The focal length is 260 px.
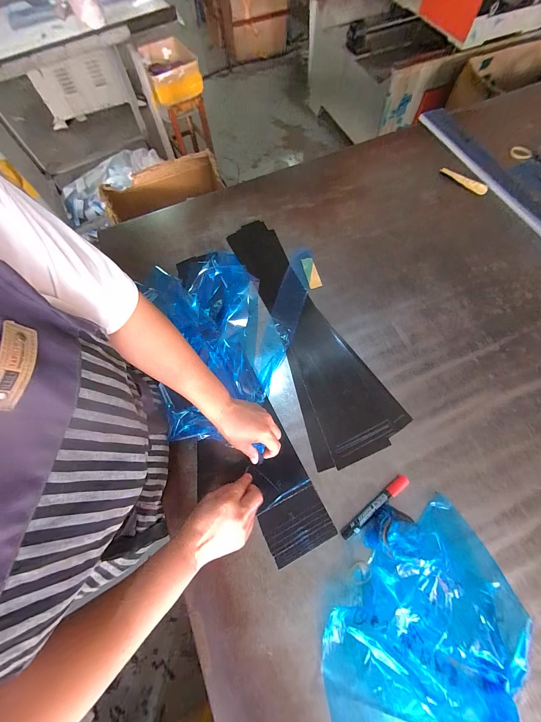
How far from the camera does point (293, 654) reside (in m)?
0.375

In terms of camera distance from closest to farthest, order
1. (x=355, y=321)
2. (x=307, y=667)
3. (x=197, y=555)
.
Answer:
(x=197, y=555) < (x=307, y=667) < (x=355, y=321)

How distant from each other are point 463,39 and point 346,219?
1421 millimetres

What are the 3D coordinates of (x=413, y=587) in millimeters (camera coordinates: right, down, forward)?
(192, 303, 360)

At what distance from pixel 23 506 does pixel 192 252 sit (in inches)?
22.68

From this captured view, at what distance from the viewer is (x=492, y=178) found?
2.221 ft

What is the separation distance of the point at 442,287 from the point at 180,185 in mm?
1028

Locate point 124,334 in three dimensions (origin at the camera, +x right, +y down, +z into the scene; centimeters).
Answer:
(-18.4, -3.5, 32.8)

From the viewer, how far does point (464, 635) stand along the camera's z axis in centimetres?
35.4

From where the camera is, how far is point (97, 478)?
224mm

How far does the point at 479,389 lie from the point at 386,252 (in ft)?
1.146

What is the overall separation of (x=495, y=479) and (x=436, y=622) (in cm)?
23.1

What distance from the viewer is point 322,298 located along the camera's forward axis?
58.1 cm

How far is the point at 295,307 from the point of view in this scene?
568mm

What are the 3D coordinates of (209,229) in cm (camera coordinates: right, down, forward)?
(-15.4, -33.3, 65.6)

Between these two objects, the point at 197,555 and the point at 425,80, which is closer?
the point at 197,555

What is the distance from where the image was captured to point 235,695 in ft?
1.184

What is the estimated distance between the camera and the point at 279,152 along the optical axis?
6.679ft

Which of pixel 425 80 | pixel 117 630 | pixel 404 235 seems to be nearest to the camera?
pixel 117 630

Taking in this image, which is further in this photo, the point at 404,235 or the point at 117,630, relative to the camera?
the point at 404,235

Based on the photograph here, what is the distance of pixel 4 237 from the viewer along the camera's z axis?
17.9 cm

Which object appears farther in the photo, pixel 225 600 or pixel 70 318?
pixel 225 600

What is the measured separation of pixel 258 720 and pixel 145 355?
20.06 inches
